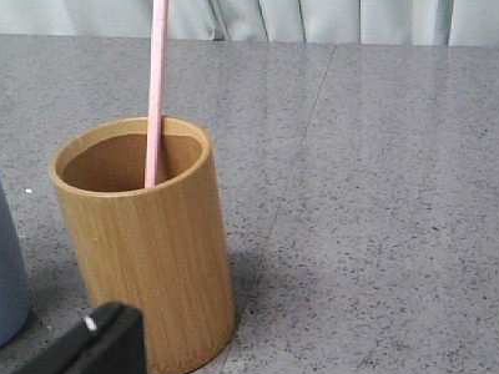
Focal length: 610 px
Q: Would moving the tan bamboo holder at pixel 149,244 left or right bring it to the horizontal centre of the image?
A. right
B. left
A: A
Q: I'm curious, is the tan bamboo holder at pixel 149,244 wider than 180 millimetres?
A. Yes
B. No
A: B
